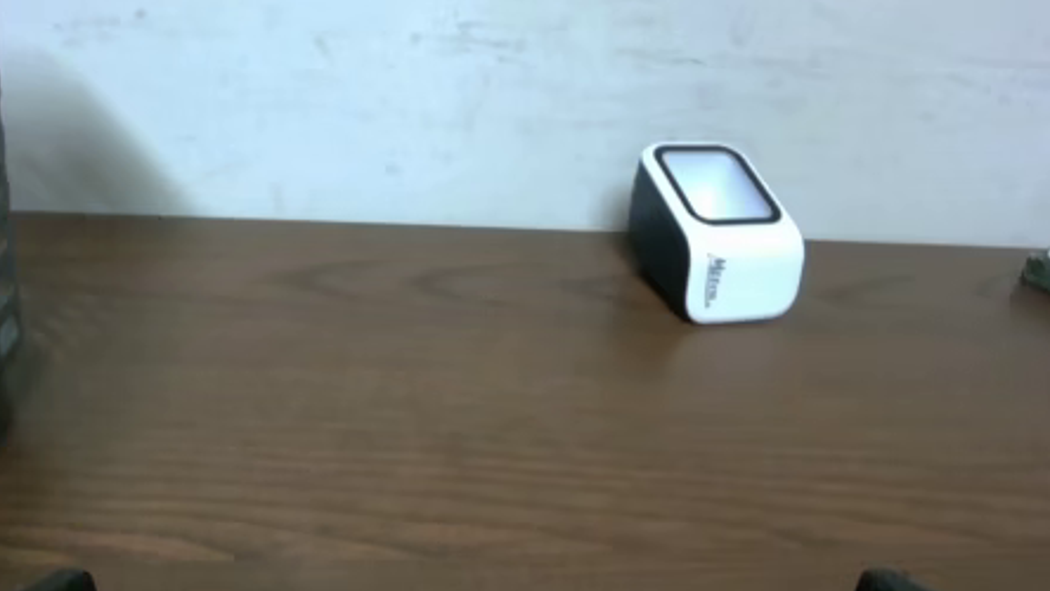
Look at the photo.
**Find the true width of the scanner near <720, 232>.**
0.120m.

